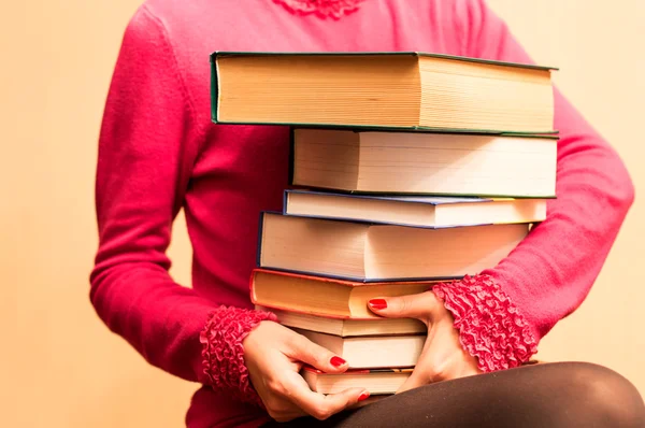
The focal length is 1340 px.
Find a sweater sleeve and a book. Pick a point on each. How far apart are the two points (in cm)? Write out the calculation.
Sweater sleeve: at (148, 216), depth ≈ 154.0 cm
Book: at (382, 90), depth ≈ 128.0 cm
Difference in the image plane ≈ 28.3 cm
Depth difference = 154.0 - 128.0 = 26.0 cm
Distance = sqrt(difference in the image plane^2 + depth difference^2) = sqrt(28.3^2 + 26.0^2) = 38.4 cm
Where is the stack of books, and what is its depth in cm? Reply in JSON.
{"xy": [388, 188], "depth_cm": 135.0}
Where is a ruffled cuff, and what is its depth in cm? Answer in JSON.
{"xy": [488, 323], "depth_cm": 135.5}
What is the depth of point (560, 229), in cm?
147.1
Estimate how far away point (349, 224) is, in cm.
134.6
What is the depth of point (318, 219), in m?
1.37
